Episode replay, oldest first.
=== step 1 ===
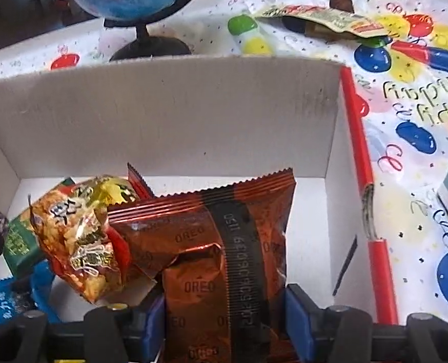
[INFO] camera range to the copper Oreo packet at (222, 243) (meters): 0.127
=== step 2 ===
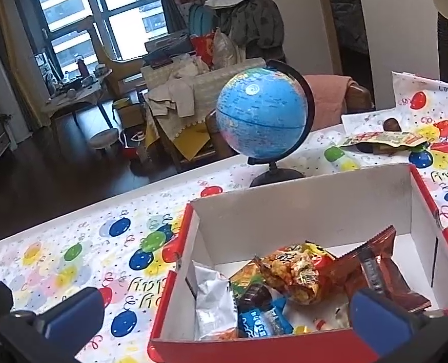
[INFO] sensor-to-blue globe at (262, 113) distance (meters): 0.520
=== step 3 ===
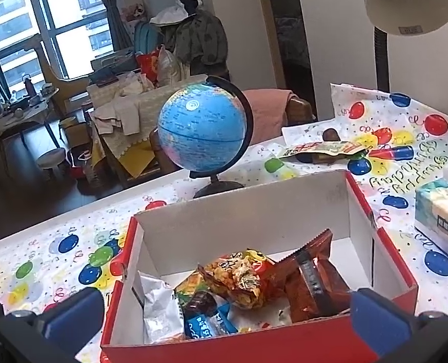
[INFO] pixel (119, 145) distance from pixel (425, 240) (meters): 1.919
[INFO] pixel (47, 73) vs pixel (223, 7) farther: pixel (47, 73)
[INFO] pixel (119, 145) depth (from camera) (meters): 2.144
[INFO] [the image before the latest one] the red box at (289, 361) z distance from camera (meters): 0.291
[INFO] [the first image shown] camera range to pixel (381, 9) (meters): 0.444
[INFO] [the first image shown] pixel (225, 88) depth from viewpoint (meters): 0.243
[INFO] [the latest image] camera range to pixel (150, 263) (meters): 0.502
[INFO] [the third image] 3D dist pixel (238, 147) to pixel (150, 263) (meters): 0.225
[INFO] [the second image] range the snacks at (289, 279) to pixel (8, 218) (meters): 2.838
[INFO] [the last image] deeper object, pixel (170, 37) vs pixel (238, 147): pixel (170, 37)
